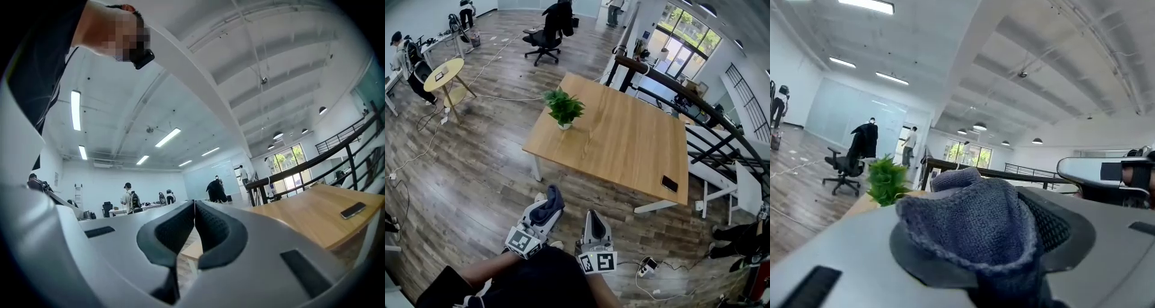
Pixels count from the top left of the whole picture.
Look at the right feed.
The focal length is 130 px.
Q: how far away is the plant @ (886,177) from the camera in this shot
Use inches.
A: 21.2 inches
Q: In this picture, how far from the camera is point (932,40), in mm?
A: 2786 millimetres
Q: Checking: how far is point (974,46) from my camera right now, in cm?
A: 109.2 centimetres
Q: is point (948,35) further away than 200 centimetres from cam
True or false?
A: true
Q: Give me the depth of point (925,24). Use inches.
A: 89.3 inches
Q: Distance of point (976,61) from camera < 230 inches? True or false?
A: true
